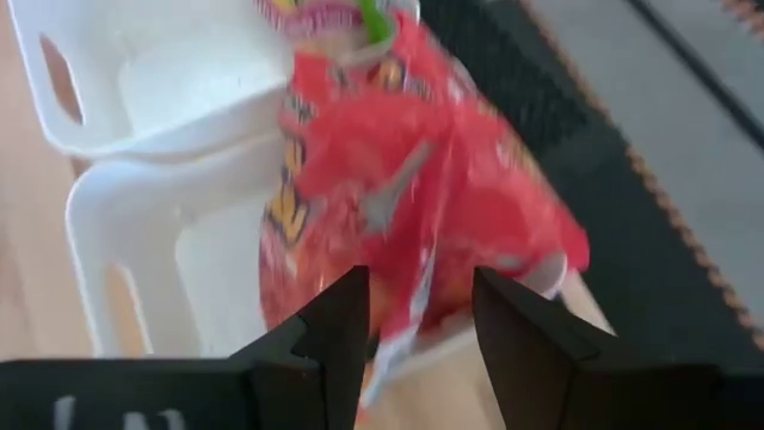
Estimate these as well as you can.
**Question:** Robot self-check: advance 5 centimetres in gripper direction; still short of the packet at pixel (412, 300)?
**Answer:** no

**Question:** What lateral and vertical jog brings the TCP onto the line toward the packet at pixel (412, 300) (centimeters)?
**Answer:** 0.2 centimetres to the left, 1.9 centimetres down

